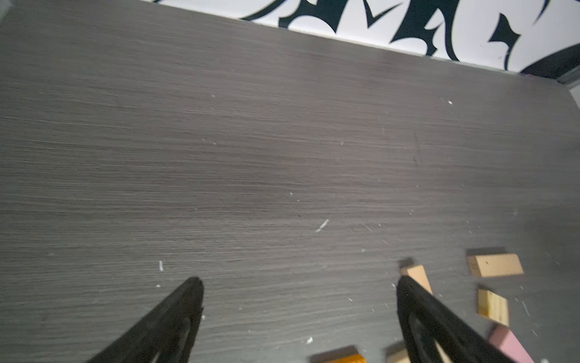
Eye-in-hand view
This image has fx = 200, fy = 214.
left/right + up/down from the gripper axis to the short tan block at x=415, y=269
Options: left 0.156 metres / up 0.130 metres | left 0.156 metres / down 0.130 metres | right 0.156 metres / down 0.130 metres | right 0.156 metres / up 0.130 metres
right 0.156 metres / down 0.130 metres
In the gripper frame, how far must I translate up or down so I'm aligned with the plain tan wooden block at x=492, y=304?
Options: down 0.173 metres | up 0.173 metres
down 0.173 metres
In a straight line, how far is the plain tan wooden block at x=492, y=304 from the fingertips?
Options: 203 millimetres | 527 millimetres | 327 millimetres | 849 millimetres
327 millimetres
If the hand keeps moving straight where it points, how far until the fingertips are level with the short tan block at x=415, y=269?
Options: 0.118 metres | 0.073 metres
0.118 metres
